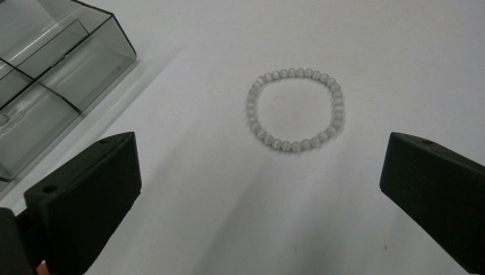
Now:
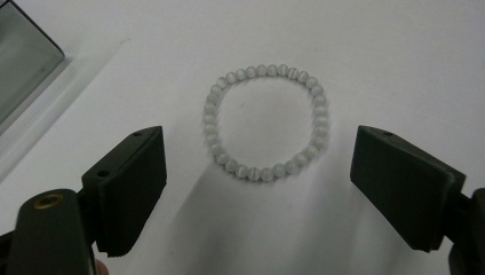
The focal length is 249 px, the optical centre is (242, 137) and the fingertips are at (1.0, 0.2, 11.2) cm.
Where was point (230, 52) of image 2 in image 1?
[267, 58]
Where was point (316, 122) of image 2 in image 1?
[335, 110]
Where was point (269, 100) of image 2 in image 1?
[297, 94]
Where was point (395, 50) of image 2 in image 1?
[398, 60]
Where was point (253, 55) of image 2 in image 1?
[285, 61]
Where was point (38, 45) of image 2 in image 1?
[115, 49]
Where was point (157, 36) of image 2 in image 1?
[208, 45]
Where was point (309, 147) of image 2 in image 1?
[329, 127]
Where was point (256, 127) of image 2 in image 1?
[288, 113]
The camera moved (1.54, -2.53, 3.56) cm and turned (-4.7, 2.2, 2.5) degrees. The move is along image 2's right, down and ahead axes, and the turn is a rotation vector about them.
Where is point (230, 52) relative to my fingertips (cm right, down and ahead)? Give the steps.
Same point in image 1: (267, 58)
Lens distortion: small
With the camera's turn undone = (267, 58) rotated by (4.7, -2.2, -2.5) degrees = (254, 34)
Parallax in x = 254 - 230 = 24 px
Pixels from centre = 254 - 242 = 12 px
Depth = (focal length * move right - pixels from centre * move ahead) / parallax = (249 * 1.54 - 12 * 3.56) / 24 = (383.46 - 42.72) / 24 = 340.74 / 24 = 14.2 cm
Right of the camera = (x - centre x) * depth / focal length = (230 - 242) * 14.2 / 249 = -0.7 cm
Down from the camera = (y - centre y) * depth / focal length = (52 - 137) * 14.2 / 249 = -4.8 cm
From the fingertips = (right, down, depth) - fingertips = (-0.7, -4.8, 14.2) - (1.0, 0.2, 11.2) = (-1.7, -5.0, 3.0) cm
Between the fingers? no
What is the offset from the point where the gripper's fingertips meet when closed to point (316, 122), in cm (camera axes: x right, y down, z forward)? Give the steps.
Same point in image 1: (335, 110)
Lens distortion: small
With the camera's turn undone = (335, 110) rotated by (4.7, -2.2, -2.5) degrees = (324, 86)
Parallax in y = 86 - 122 = -36 px
Pixels from centre = 86 - 137 = -51 px
Depth = (focal length * move down - pixels from centre * move ahead) / parallax = (249 * (-2.53) - (-51) * 3.56) / (-36) = (-629.97 - (-181.56)) / (-36) = -448.41 / (-36) = 12.5 cm
Right of the camera = (x - centre x) * depth / focal length = (316 - 242) * 12.5 / 249 = 3.7 cm
Down from the camera = (y - centre y) * depth / focal length = (122 - 137) * 12.5 / 249 = -0.8 cm
From the fingertips = (right, down, depth) - fingertips = (3.7, -0.8, 12.5) - (1.0, 0.2, 11.2) = (2.7, -1.0, 1.3) cm
Between the fingers? maybe
